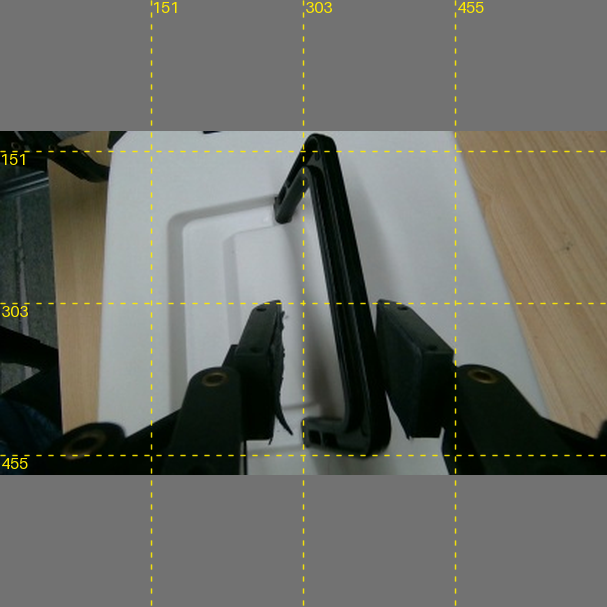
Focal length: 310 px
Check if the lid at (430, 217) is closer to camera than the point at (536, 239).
yes
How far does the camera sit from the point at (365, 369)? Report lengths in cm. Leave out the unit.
9.1
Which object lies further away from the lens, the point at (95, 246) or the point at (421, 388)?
point at (95, 246)
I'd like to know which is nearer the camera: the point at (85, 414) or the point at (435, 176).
point at (435, 176)
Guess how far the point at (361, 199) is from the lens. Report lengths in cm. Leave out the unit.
18.2
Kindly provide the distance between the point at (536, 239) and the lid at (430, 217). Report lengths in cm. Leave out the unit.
16.8
